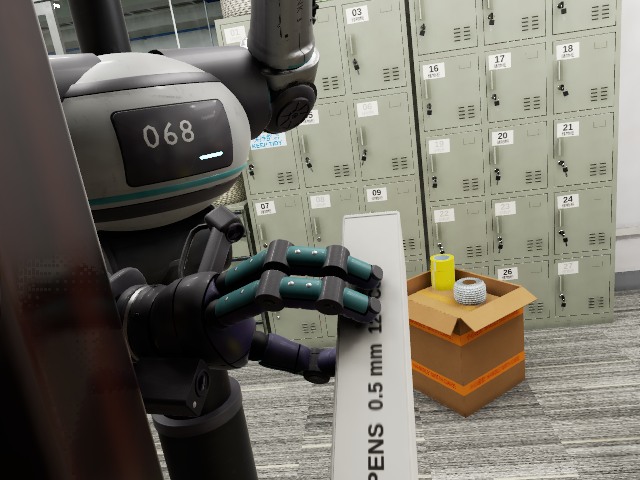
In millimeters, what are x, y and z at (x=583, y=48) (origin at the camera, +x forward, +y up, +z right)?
(2265, 880, 1211)

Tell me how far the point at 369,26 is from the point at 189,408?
2.389m

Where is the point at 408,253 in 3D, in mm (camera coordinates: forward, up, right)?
(2618, -72, 470)

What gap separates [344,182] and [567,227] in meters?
1.155

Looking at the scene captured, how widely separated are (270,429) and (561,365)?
1.387 meters

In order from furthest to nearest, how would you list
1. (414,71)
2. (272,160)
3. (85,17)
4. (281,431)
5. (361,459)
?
(272,160), (414,71), (281,431), (85,17), (361,459)

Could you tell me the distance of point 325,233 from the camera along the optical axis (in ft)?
8.607

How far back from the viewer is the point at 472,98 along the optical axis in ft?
7.762

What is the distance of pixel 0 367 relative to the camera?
0.366 ft

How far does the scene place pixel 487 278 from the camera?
227.9 cm

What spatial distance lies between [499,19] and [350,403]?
2.484 metres

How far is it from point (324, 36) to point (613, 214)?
5.508ft

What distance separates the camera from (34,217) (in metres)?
0.120

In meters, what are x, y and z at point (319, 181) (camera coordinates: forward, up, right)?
(2.546, 0.302, -0.003)

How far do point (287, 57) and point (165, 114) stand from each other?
0.172 meters

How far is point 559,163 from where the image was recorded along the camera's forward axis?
241.4cm

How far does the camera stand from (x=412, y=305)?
2134 millimetres

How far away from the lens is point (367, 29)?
7.615 ft

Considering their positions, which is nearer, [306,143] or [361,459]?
[361,459]

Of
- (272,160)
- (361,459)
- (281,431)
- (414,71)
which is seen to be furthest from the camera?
(272,160)

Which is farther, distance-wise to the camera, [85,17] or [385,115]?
[385,115]

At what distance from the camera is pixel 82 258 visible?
0.452ft

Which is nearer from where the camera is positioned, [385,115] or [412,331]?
[412,331]
